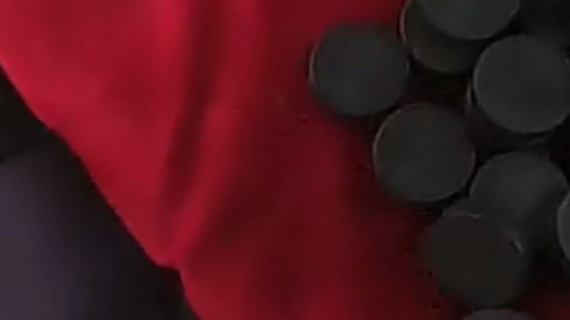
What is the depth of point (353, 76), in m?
0.32
